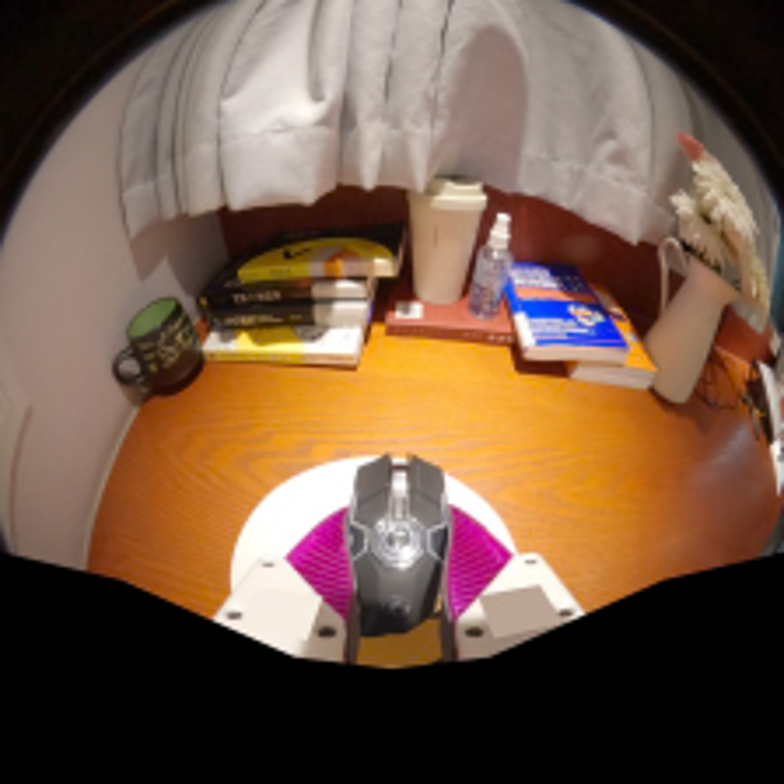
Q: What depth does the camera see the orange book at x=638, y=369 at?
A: 30.4 centimeters
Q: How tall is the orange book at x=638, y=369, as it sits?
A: 3.8 centimeters
